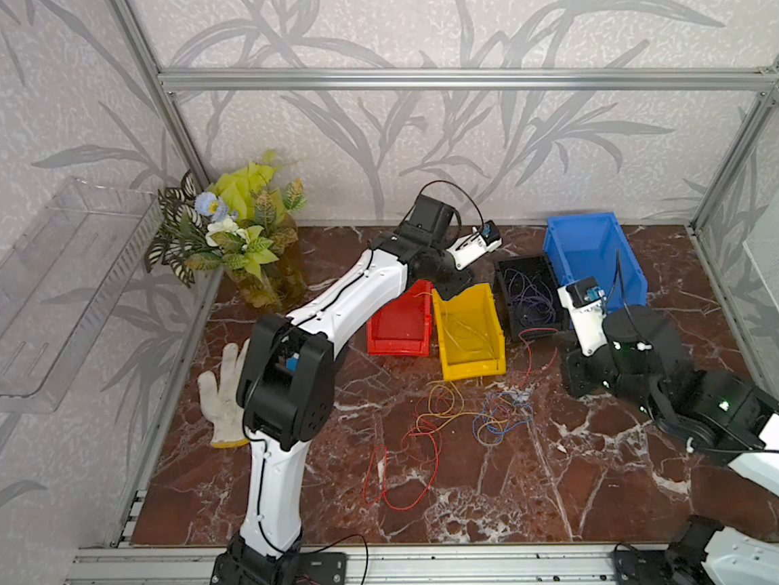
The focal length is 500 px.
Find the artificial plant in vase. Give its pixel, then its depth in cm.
(241, 224), 90.2 cm
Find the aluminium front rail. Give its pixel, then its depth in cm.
(131, 579), 76.8 cm
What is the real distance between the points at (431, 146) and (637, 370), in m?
0.734
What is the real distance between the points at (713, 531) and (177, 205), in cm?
99.0
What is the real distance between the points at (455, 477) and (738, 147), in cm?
90.3
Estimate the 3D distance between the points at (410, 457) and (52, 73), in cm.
81.7
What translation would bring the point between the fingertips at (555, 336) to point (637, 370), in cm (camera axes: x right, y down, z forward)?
4.0, 0.7, -20.1
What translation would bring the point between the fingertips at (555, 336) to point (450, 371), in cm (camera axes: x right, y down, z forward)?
-14.8, 9.6, 21.0
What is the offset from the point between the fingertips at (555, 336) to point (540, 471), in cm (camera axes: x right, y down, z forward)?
0.4, 24.9, 12.9
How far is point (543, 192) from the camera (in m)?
1.216
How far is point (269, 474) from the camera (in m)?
0.581
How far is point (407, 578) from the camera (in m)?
0.764
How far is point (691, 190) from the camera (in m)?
1.211
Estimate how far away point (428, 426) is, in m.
0.900
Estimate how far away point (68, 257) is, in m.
0.755
